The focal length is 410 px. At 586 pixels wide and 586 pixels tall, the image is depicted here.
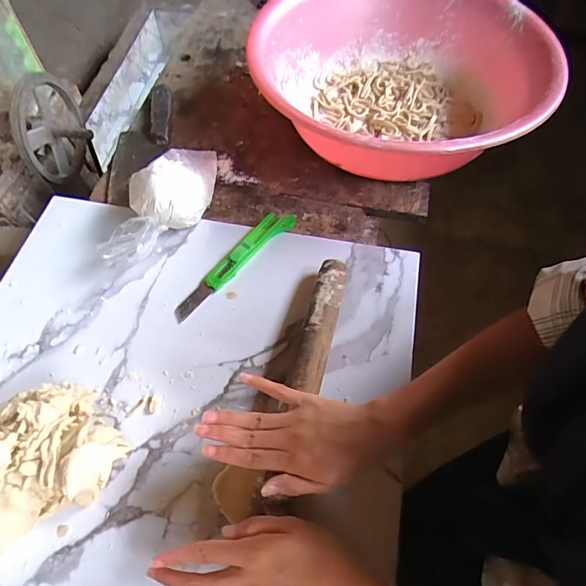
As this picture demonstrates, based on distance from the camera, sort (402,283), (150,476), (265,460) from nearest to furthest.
(265,460) < (150,476) < (402,283)

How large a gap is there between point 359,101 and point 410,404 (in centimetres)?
50.3

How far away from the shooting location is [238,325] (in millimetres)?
471

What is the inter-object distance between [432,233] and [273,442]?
1436 mm

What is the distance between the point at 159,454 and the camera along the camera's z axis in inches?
15.81

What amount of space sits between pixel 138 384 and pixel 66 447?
0.095m

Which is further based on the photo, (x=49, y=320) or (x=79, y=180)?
(x=79, y=180)

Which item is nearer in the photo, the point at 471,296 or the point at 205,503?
the point at 205,503

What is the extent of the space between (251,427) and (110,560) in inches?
6.74

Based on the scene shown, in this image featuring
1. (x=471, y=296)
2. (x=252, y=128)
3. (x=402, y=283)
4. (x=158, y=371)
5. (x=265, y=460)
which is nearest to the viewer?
(x=265, y=460)

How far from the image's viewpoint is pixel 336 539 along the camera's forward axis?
31.7cm

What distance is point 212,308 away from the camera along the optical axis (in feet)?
1.560

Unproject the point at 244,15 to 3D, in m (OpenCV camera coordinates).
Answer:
(-0.093, -0.538, 0.824)

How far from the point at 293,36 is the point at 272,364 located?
20.76 inches

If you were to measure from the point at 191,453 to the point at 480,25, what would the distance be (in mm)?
733

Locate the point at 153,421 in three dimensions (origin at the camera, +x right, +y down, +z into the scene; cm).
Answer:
(-14.2, 13.3, 41.7)

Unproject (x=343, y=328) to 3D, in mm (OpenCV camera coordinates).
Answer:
(59, 41, 464)

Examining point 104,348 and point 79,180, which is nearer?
point 104,348

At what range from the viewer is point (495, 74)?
0.646 metres

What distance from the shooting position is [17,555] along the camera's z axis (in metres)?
0.360

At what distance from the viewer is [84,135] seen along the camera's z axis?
0.842 m

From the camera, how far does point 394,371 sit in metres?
0.435

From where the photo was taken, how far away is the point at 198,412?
1.373 feet
